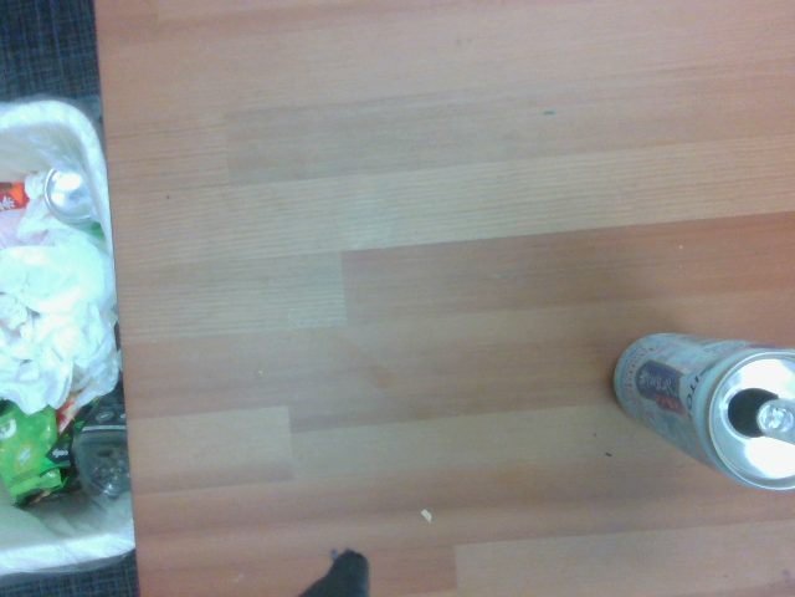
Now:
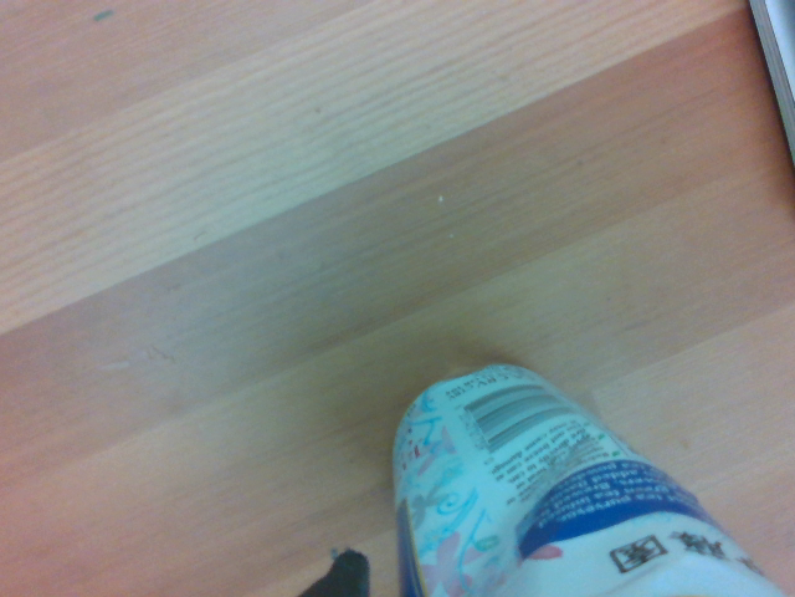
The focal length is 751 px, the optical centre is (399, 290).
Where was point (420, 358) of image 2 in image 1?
[643, 323]
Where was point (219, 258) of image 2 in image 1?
[560, 240]
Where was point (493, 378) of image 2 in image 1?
[688, 337]
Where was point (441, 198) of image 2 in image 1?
[681, 247]
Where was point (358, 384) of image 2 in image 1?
[607, 325]
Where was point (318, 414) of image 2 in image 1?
[582, 333]
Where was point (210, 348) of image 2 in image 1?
[540, 282]
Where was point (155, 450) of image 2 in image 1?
[497, 322]
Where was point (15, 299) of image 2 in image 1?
[460, 227]
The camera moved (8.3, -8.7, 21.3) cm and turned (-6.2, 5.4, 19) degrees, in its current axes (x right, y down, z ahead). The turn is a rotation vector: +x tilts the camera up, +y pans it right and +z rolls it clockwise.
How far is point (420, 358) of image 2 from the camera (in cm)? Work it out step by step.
Match in image 1: (643, 323)
Lens distortion: small
Corrected for the turn = (643, 323) rotated by (6.2, -5.4, -19) degrees = (554, 175)
Shift in y = 175 - 358 = -183 px
Pixels from centre = 175 - 290 = -115 px
Depth = (focal length * move down - pixels from centre * move ahead) / shift = (751 * (-8.7) - (-115) * 21.3) / (-183) = (-6533.7 - (-2449.5)) / (-183) = -4084.2 / (-183) = 22.3 cm
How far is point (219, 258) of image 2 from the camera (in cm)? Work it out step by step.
Match in image 1: (560, 240)
Lens distortion: small
Corrected for the turn = (560, 240) rotated by (6.2, -5.4, -19) degrees = (452, 122)
Shift in x = 452 - 219 = 233 px
Pixels from centre = 452 - 399 = 53 px
Depth = (focal length * move right - pixels from centre * move ahead) / shift = (751 * 8.3 - 53 * 21.3) / 233 = (6233.3 - 1128.9) / 233 = 5104.4 / 233 = 21.9 cm
